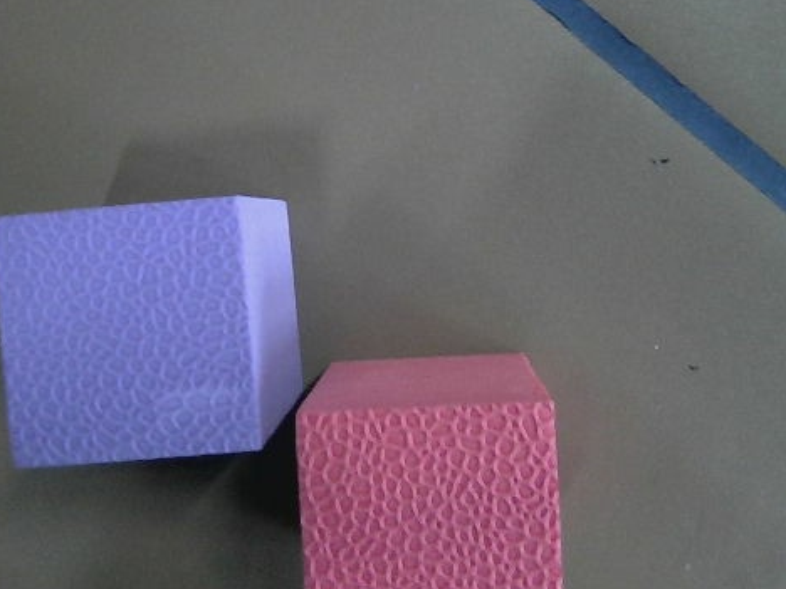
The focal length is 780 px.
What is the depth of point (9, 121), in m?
0.245
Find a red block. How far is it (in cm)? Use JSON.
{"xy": [432, 509], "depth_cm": 18.2}
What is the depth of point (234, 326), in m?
0.185
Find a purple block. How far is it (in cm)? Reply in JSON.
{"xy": [148, 316], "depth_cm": 18.5}
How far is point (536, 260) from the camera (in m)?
0.241
